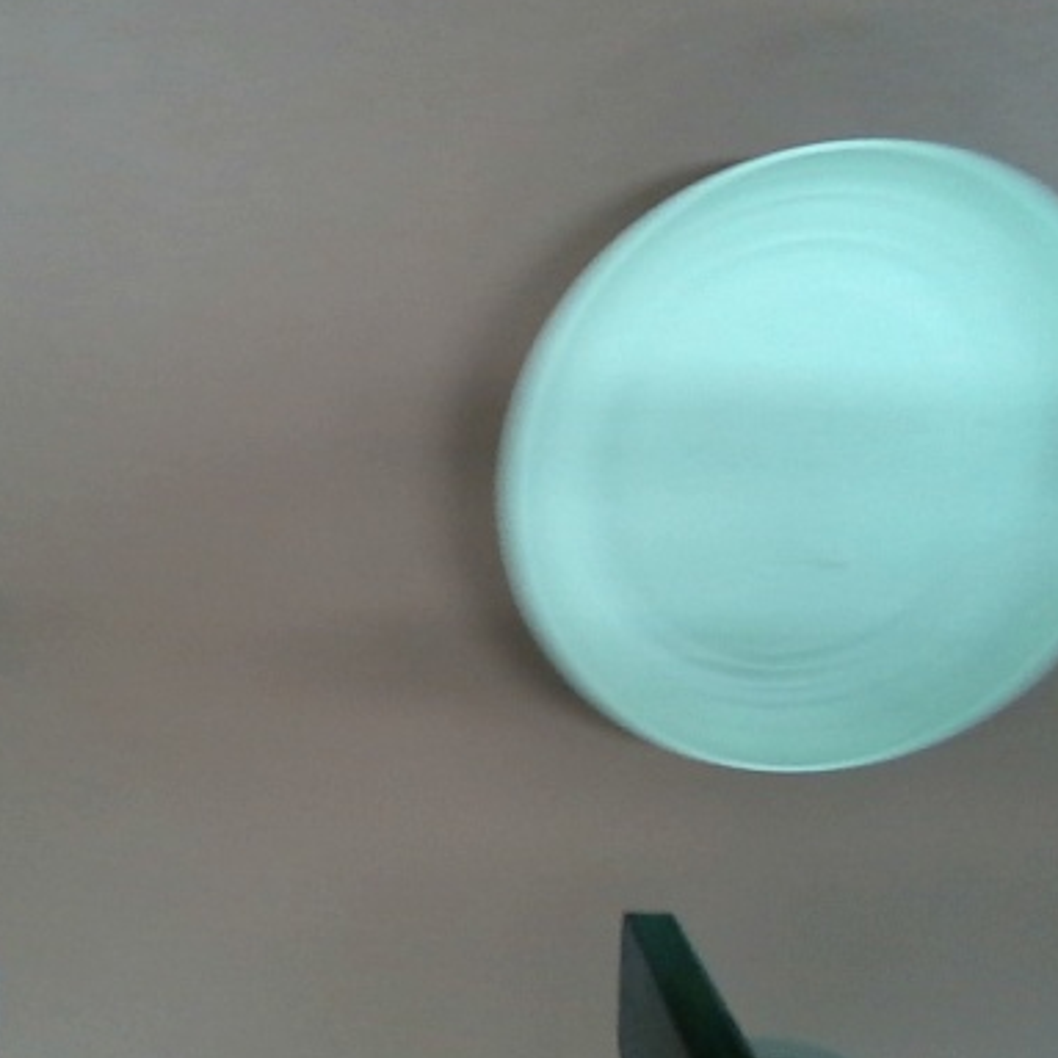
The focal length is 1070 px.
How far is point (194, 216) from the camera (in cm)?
36.9
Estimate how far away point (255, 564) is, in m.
0.403
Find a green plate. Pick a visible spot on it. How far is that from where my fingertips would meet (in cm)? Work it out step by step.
Where the fingertips would meet: at (315, 932), depth ≈ 16.4 cm
Green plate: at (832, 451), depth ≈ 38.8 cm
Forward = object depth - fingertip depth = 38.8 - 16.4 = 22.4 cm
Right of the fingertips ≈ 17.4 cm
Down from the fingertips ≈ -9.3 cm
Distance = sqrt(forward^2 + right^2 + down^2) = sqrt(22.4^2 + 17.4^2 + (-9.3)^2) = 29.8 cm
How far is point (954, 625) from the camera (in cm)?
40.1
